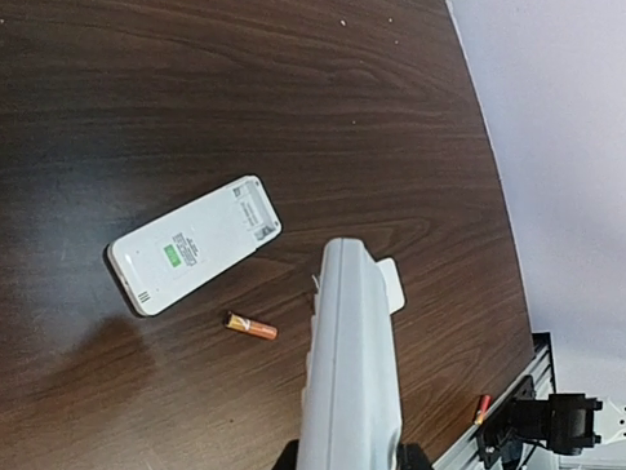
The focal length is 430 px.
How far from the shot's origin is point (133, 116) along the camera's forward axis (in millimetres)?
299

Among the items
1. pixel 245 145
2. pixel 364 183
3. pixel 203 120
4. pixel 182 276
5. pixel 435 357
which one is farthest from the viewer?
pixel 435 357

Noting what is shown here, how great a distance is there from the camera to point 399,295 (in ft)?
1.458

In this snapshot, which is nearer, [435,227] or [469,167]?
[435,227]

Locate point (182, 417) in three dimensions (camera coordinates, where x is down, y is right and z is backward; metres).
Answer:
(0.129, -0.095, -0.283)

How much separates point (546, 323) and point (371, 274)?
70.9 cm

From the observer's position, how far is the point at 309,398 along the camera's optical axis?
0.284ft

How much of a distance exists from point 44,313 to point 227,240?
0.462ft

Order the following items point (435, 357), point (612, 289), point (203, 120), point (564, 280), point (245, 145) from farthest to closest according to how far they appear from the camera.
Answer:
point (564, 280) → point (612, 289) → point (435, 357) → point (245, 145) → point (203, 120)

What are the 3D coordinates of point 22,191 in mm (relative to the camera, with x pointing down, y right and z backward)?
(-28, -188, -238)

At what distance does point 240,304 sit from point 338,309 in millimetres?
230

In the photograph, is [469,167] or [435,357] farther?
[469,167]

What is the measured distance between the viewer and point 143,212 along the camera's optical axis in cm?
29.5

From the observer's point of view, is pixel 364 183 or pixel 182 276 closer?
pixel 182 276

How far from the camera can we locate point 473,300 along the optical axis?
1.844ft

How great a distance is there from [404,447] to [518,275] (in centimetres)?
67.6

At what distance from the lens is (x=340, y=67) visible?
465 mm

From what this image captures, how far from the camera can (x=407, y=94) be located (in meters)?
0.546

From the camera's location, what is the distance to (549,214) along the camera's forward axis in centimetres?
67.9

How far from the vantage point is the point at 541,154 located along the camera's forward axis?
67.6cm

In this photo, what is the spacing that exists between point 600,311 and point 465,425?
0.340 metres

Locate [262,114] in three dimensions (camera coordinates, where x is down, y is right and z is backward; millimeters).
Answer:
(-108, -46, -380)

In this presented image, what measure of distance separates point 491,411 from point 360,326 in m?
0.556
